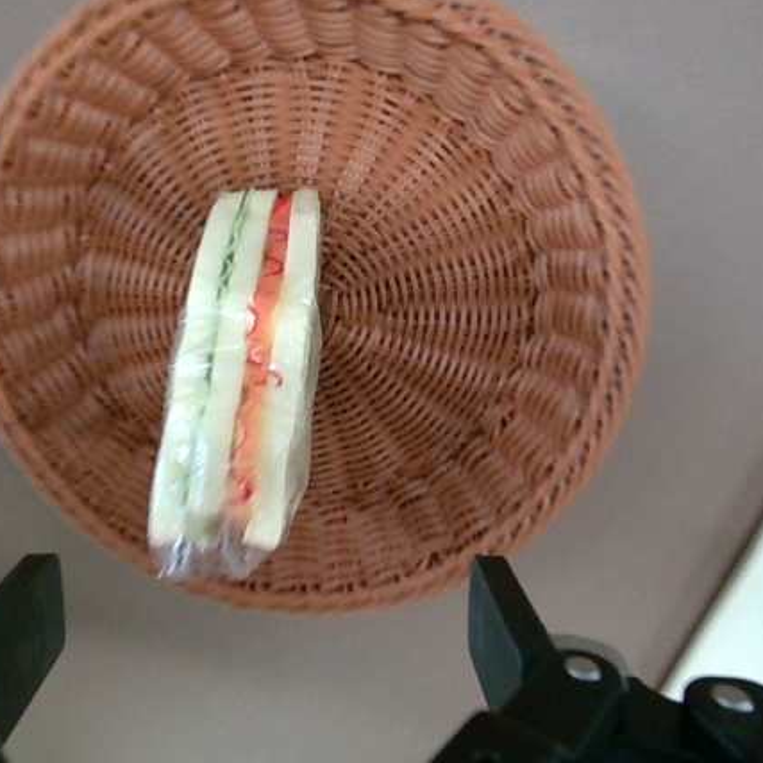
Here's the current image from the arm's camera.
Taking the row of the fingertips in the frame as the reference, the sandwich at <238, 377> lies above it.
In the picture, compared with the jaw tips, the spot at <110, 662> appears lower.
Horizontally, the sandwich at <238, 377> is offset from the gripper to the left.
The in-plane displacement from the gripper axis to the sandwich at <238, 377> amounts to 1.9 centimeters to the left and 2.2 centimeters up.
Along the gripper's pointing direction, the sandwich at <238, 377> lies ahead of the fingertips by 10.4 centimeters.
